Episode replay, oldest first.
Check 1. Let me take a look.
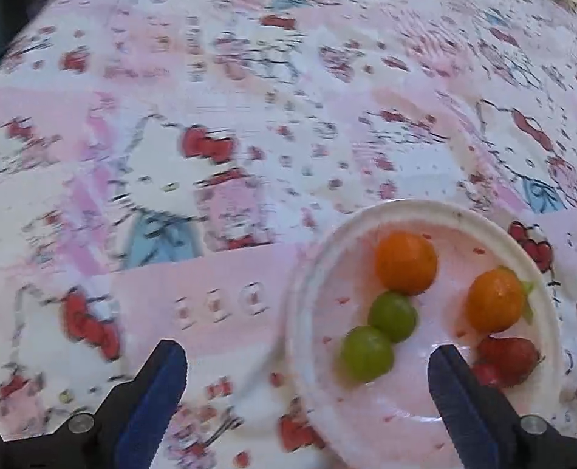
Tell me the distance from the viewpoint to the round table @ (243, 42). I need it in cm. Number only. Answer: 34.9
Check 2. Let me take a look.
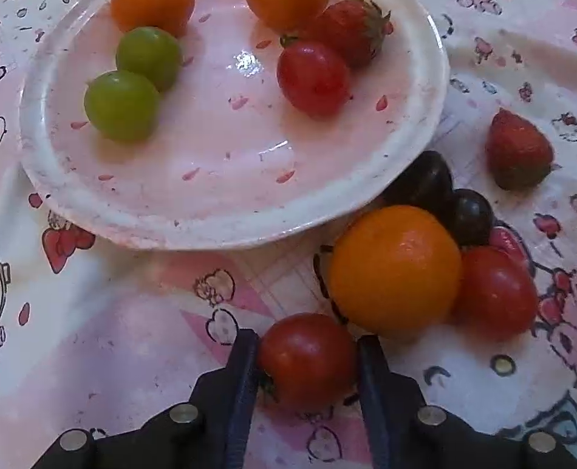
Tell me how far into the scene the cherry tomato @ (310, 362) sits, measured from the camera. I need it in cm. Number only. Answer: 10.3
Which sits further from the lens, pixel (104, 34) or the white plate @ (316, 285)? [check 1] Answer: pixel (104, 34)
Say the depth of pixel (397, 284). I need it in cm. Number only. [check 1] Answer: 22.5
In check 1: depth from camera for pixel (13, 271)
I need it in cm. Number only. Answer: 19.0
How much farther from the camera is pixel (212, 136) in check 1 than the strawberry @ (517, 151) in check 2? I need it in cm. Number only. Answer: 14.9
